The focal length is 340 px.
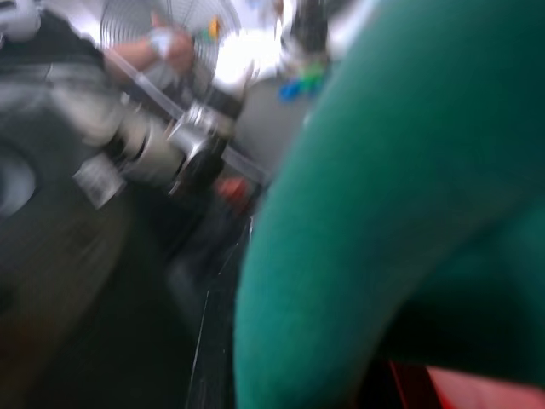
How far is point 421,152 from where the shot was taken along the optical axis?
0.180ft

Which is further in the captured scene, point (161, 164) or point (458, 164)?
point (161, 164)

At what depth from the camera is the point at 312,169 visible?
0.061m

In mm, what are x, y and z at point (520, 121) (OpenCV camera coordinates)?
(36, -12, 48)

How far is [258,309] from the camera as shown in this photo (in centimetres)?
6.2

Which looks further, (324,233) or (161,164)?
(161,164)

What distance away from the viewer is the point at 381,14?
0.058m

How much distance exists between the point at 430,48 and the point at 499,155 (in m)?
0.020

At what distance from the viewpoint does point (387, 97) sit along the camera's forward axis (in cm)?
5.7

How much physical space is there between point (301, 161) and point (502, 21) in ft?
0.118

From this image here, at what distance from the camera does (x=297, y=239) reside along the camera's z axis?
0.057 meters

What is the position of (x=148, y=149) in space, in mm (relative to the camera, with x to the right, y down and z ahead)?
(-139, -63, 389)

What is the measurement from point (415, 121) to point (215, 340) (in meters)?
0.056

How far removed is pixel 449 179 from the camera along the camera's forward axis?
59 millimetres

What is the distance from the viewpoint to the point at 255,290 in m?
0.064

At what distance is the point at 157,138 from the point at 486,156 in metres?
0.389

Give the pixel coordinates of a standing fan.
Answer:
[128,23]
